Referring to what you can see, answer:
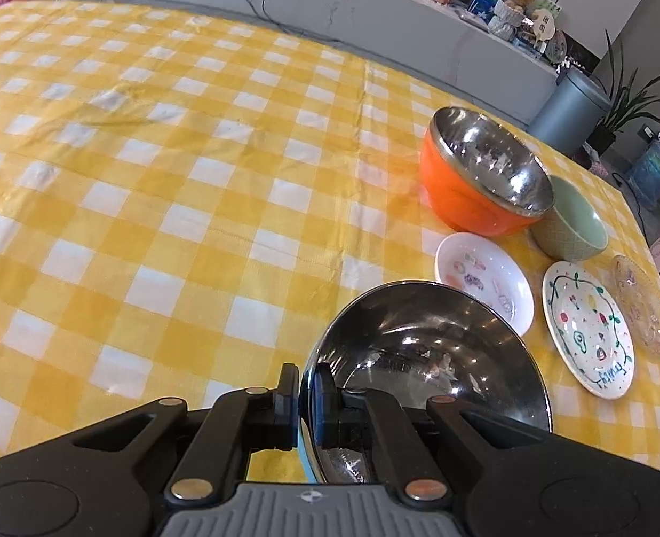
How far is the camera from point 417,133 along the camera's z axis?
42.1 cm

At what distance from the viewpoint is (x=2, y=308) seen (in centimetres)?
17.9

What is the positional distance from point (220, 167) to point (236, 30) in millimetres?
290

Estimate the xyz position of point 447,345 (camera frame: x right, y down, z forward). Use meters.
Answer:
(0.061, 0.039, 0.197)

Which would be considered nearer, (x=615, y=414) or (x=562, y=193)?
(x=615, y=414)

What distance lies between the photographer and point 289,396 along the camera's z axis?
4.33 inches

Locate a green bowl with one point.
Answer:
(573, 226)

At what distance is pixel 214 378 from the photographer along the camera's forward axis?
0.21m

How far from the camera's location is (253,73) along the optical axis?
1.298ft

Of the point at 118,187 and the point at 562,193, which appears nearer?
the point at 118,187

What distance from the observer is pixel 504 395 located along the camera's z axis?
0.604 feet

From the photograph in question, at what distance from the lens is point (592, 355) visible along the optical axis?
311 millimetres

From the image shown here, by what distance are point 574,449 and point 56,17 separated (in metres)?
0.67

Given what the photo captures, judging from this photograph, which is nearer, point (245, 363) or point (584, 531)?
point (584, 531)

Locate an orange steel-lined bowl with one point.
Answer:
(479, 178)

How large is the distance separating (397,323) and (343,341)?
0.102ft

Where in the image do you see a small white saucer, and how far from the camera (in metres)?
(485, 280), 0.317 metres

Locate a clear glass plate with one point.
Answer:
(642, 306)

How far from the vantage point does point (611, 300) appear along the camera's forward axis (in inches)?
14.27

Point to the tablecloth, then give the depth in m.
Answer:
(122,162), 0.270 m

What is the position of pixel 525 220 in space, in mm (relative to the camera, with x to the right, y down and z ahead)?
(157, -39, 291)

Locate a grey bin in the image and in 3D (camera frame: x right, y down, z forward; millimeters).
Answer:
(570, 103), at (1028, -698, 1363)

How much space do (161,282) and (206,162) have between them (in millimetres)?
115
